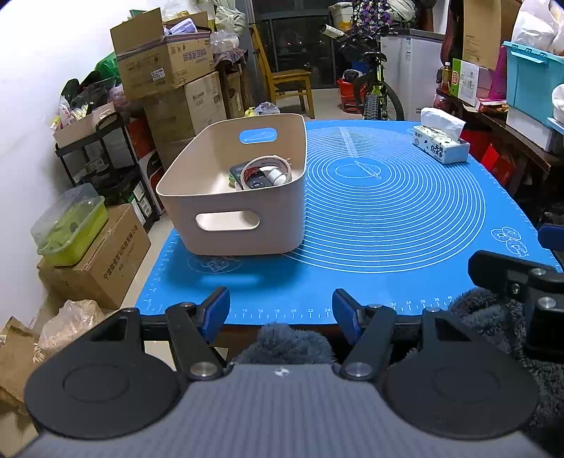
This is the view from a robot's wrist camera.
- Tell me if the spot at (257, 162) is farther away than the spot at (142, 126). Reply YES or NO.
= NO.
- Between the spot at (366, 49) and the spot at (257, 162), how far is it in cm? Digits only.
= 143.6
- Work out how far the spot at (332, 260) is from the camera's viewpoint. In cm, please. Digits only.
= 35.1
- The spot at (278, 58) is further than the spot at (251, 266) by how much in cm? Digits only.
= 245.9
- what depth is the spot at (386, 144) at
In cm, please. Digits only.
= 62.0
